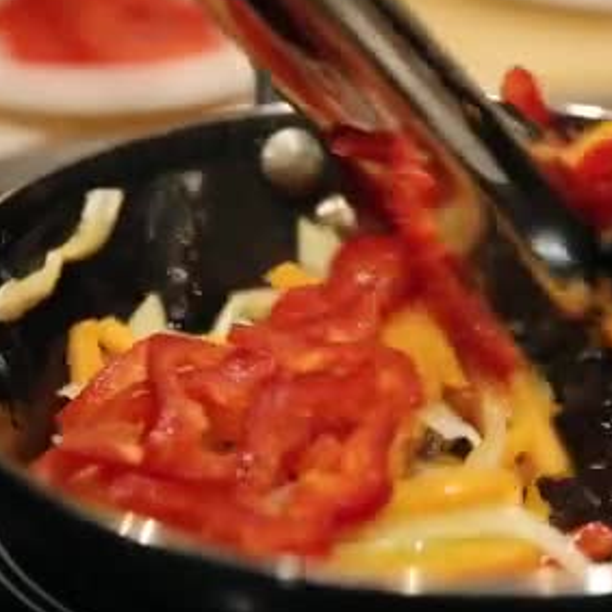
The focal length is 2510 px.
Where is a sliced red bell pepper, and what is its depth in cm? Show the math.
Pixel: (255, 415)
Edge pixels: (55, 485), (402, 354)
Apparent size = sqrt((402 - 55)**2 + (485 - 354)**2) = 371 px
True size ~ 7.5 cm
Depth = focal length * true size / apparent size = 2510 * 7.5 / 371 = 50.7 cm
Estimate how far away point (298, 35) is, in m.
0.491
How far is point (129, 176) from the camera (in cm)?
58.1
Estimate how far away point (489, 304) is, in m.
0.559
